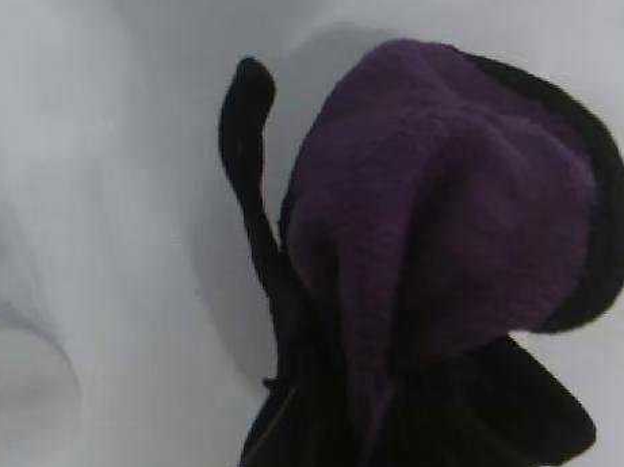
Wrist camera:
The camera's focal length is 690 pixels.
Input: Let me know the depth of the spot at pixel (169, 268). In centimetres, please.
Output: 23.9
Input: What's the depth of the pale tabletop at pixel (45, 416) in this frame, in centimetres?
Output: 25.1
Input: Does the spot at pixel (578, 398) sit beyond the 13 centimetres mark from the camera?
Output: yes
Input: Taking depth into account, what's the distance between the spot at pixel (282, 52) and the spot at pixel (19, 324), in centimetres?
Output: 13.5
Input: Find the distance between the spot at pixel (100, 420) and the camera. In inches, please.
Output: 9.5
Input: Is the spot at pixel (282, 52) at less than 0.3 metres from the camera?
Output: yes
